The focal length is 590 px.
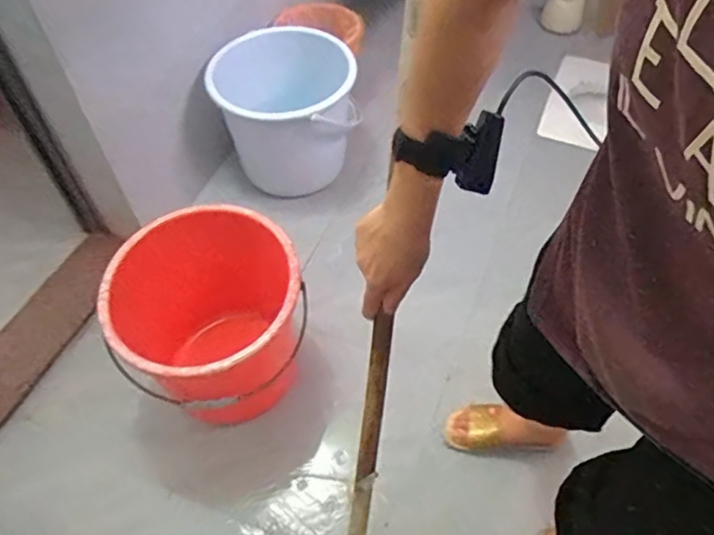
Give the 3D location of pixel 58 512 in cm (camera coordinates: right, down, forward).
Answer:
(-57.0, 46.6, 115.9)

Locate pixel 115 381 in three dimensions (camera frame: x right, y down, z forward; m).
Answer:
(-0.541, 0.253, 1.342)

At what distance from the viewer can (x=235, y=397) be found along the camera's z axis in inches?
41.82

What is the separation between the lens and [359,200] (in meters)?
1.605

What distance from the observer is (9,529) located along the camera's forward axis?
1.108 m

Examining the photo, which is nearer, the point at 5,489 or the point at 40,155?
the point at 5,489

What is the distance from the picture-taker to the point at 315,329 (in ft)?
4.303

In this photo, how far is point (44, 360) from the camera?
129.8 cm

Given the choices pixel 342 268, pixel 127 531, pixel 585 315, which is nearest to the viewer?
pixel 585 315

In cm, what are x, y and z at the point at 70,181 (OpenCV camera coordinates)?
(-72.5, -21.9, 148.6)

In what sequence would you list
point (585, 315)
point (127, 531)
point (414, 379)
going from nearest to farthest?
point (585, 315)
point (127, 531)
point (414, 379)

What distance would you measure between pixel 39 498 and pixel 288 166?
89.4cm

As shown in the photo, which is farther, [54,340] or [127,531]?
[54,340]

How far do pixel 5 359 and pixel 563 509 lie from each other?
1.155 meters

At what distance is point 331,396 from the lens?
1288 mm

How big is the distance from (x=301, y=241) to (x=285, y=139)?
0.260 m

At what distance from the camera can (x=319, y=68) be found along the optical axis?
1511 mm

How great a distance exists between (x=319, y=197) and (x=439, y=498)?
31.78 inches

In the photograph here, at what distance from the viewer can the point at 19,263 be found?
1.522 meters

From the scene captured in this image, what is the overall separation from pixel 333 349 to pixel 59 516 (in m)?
0.612

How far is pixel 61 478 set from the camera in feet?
3.940

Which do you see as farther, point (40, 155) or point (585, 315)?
point (40, 155)

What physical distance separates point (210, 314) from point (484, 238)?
2.174ft
